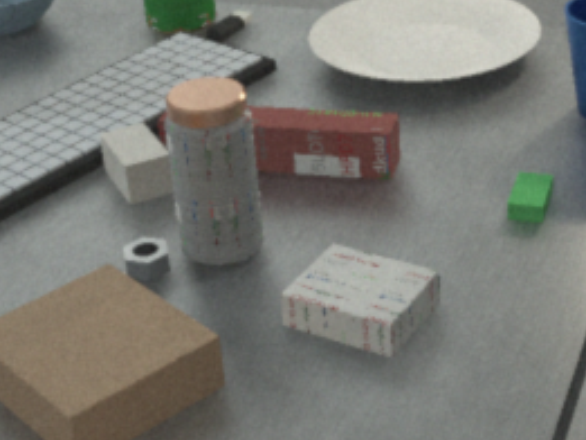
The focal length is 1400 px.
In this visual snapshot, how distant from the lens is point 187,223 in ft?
3.380

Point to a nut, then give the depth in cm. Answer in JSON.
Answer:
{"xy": [147, 259], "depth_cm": 103.1}

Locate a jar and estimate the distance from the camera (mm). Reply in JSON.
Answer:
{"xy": [214, 171], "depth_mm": 998}

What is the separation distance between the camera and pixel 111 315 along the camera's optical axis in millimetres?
930

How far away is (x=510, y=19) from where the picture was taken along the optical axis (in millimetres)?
1360

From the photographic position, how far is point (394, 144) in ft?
3.729

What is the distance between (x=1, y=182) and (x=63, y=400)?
343mm

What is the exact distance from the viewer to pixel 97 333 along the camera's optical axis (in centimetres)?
91.4

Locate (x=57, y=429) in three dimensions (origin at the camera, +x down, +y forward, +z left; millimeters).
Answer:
(128, 864, 145)

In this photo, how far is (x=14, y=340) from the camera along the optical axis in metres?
0.914

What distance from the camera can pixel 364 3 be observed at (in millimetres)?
1411

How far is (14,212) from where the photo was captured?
113.5 cm

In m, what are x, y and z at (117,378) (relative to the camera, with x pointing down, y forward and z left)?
(0.098, 0.871, 0.109)
